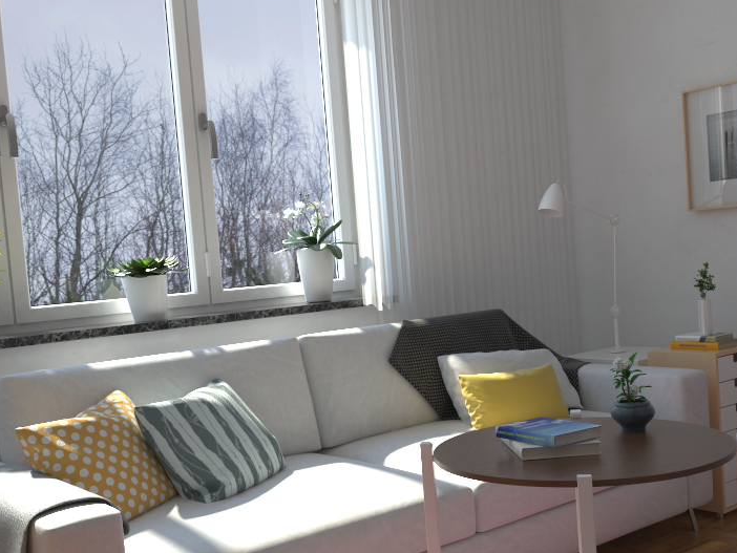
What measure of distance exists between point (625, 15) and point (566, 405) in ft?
6.65

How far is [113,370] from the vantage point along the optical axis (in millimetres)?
2830

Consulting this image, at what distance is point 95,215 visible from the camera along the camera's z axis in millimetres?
3421

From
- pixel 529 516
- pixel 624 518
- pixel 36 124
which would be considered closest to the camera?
pixel 529 516

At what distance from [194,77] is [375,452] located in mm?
1629

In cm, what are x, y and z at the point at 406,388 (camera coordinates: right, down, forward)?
(14, 42, 344)

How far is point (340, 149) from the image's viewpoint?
13.4 ft

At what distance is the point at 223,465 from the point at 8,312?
109cm

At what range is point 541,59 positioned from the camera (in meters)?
4.45

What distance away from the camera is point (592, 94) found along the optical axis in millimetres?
4557

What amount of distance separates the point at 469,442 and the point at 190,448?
35.0 inches

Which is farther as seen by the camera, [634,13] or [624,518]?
[634,13]

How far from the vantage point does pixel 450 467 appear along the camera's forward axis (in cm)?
183

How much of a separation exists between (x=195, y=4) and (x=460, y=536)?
228 cm

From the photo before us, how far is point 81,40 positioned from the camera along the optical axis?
3.42 meters

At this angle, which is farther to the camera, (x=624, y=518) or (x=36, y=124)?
(x=36, y=124)

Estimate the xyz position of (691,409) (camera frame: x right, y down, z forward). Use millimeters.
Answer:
(1157, 478, 3321)

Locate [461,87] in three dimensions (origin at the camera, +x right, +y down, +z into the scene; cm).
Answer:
(41, -83, 412)

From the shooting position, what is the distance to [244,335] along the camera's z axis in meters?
3.50

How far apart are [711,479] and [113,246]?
237cm

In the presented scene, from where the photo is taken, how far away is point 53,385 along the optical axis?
2707mm

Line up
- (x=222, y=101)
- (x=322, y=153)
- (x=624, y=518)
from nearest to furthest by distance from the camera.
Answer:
1. (x=624, y=518)
2. (x=222, y=101)
3. (x=322, y=153)
